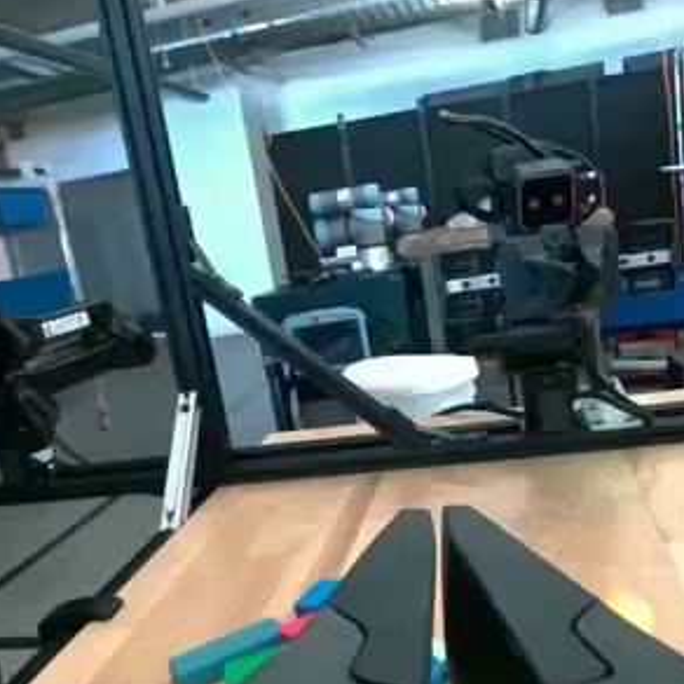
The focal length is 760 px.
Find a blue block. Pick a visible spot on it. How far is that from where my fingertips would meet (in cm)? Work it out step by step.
Where the fingertips would meet: at (432, 535), depth ≈ 10.9 cm
Blue block: at (197, 668), depth ≈ 45.2 cm
Forward = object depth − fingertip depth = 45.2 − 10.9 = 34.3 cm
Right of the fingertips ≈ -10.7 cm
Down from the fingertips ≈ 13.8 cm
Straight-line distance = √(forward² + right² + down²) = √(34.3² + (-10.7)² + 13.8²) = 38.5 cm
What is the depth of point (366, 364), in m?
2.503
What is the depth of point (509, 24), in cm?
430.0
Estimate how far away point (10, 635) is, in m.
2.404
